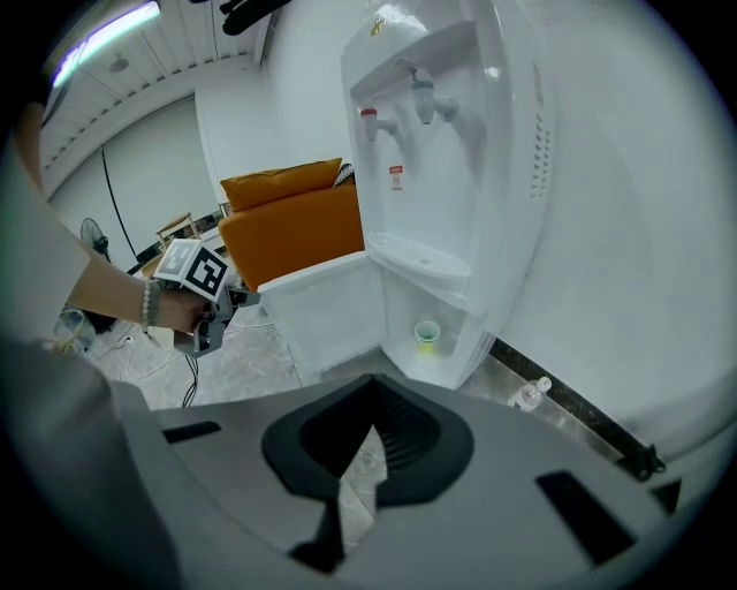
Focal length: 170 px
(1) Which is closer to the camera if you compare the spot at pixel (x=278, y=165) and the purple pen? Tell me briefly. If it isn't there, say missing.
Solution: missing
(2) Where in the image can you see a yellow-green cup? If it isn't there, say missing.
Solution: (x=428, y=334)
